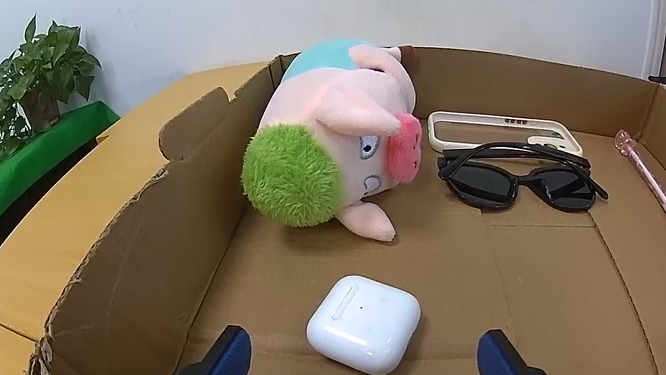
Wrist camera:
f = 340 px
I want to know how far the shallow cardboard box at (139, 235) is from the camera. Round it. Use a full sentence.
Along the camera's viewing axis, the shallow cardboard box at (139, 235) is 12 cm out.
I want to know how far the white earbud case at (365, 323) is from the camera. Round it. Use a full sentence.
Along the camera's viewing axis, the white earbud case at (365, 323) is 13 cm out.
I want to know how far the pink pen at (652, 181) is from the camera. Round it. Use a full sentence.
Along the camera's viewing axis, the pink pen at (652, 181) is 24 cm out.
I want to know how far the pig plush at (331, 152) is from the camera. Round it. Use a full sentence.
Along the camera's viewing axis, the pig plush at (331, 152) is 17 cm out.
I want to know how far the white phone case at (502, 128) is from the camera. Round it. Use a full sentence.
Along the camera's viewing axis, the white phone case at (502, 128) is 31 cm out.
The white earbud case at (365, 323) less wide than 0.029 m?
nope
